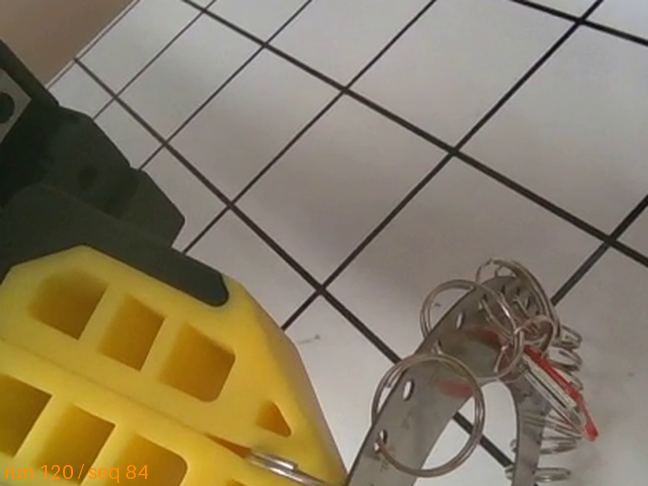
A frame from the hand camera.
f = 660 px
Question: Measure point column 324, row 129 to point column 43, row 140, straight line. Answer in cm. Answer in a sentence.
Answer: It's about 26.6 cm.

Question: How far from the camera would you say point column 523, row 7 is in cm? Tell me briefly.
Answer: Approximately 37.8 cm.

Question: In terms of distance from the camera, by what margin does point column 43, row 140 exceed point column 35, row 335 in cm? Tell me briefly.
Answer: Close to 4.2 cm.

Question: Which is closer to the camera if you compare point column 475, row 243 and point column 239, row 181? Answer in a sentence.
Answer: I'd say point column 475, row 243.

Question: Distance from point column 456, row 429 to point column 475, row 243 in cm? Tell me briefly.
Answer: approx 9.0 cm

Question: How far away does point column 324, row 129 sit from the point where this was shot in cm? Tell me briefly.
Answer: Approximately 40.3 cm.

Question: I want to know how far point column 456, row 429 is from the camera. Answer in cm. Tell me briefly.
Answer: Somewhere near 26.3 cm.

